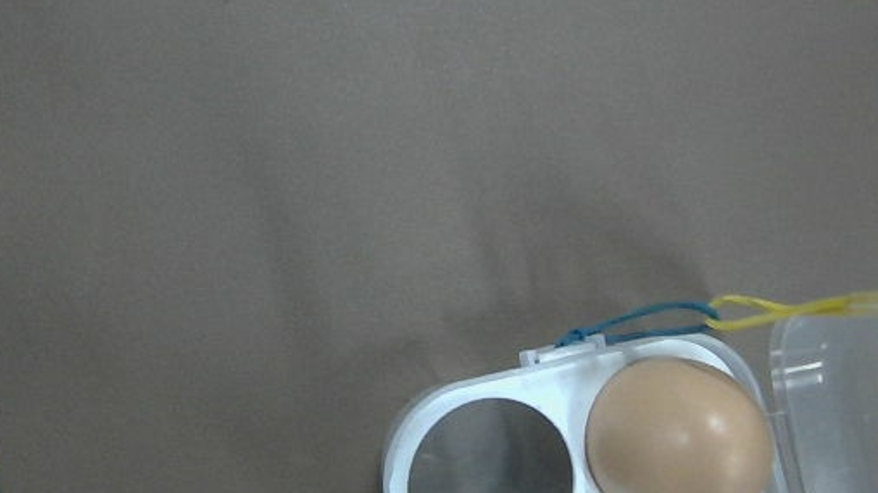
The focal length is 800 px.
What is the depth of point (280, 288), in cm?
22.2
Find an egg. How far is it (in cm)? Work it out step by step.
Location: (678, 443)
Endpoints: (587, 443), (771, 443)
Apparent size = 771 − 587 = 184 px
True size ≈ 4.5 cm
Distance = focal length × true size ÷ apparent size = 800 × 4.5 ÷ 184 = 19.6 cm
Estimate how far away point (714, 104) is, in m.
0.265
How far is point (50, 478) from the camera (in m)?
0.201
